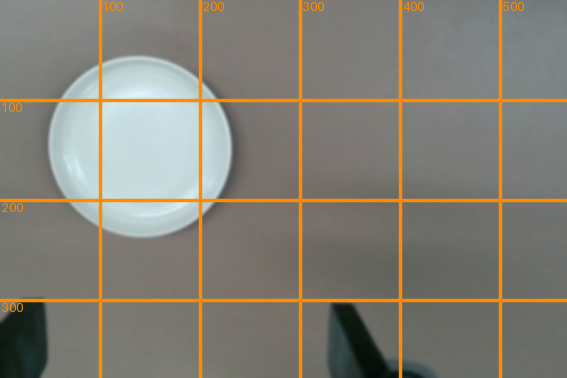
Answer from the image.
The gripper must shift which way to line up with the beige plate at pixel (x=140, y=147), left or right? Left.
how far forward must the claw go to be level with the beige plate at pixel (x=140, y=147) 38.4 centimeters.
